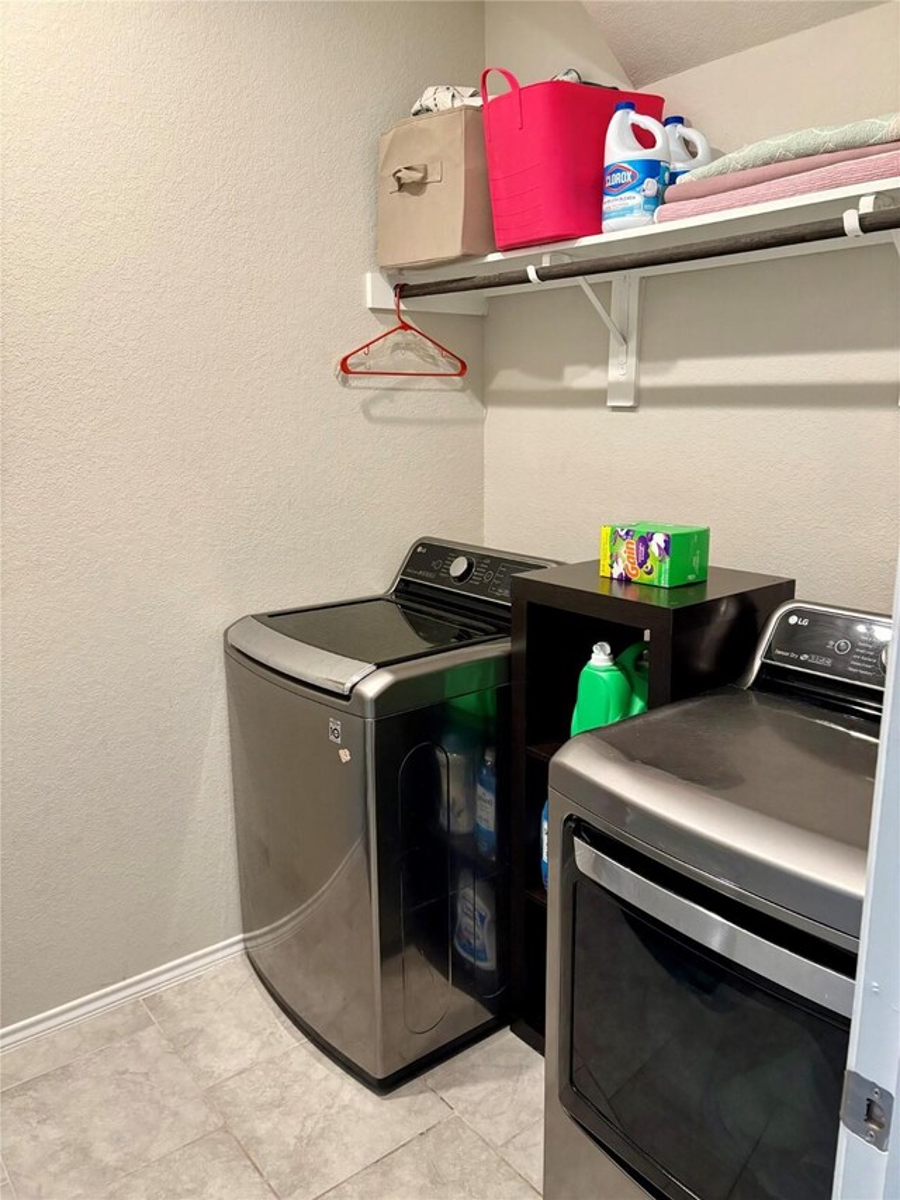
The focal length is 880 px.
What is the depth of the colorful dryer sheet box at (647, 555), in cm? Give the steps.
Opposite edges: (598, 549), (709, 560)
Physical span ≈ 19.6 cm
Span in pixels = √((709 − 598)² + (560 − 549)²) = 112 px
Distance from the camera = focal length × physical span / span in pixels = 880 × 19.6 / 112 = 154.0 cm
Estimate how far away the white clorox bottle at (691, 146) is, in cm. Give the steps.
Opposite edges: (673, 115), (673, 184)
Physical span ≈ 12.8 cm
Span in pixels = 184 − 115 = 69 px
Distance from the camera = focal length × physical span / span in pixels = 880 × 12.8 / 69 = 163.2 cm
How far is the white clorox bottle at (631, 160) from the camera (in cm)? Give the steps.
Opposite edges: (631, 103), (626, 230)
Physical span ≈ 23.6 cm
Span in pixels = √((631 − 626)² + (230 − 103)²) = 127 px
Distance from the camera = focal length × physical span / span in pixels = 880 × 23.6 / 127 = 163.5 cm
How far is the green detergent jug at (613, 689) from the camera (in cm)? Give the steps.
Opposite edges: (598, 641), (598, 728)
Physical span ≈ 15.5 cm
Span in pixels = 728 − 641 = 87 px
Distance from the camera = focal length × physical span / span in pixels = 880 × 15.5 / 87 = 156.8 cm
